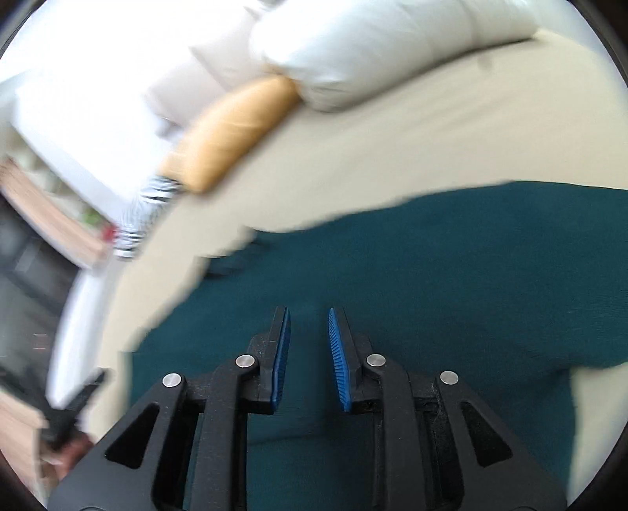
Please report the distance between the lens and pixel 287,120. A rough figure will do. The depth of pixel 287,120 is 51 centimetres.
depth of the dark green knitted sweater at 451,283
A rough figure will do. The estimated depth of the dark green knitted sweater at 451,283 from the camera is 14 centimetres.
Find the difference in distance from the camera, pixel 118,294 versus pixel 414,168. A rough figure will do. The extra depth of pixel 118,294 over pixel 414,168 is 33 centimetres.
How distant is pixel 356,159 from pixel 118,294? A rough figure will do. As the crow flies, pixel 118,294 to pixel 356,159 is 72 centimetres.
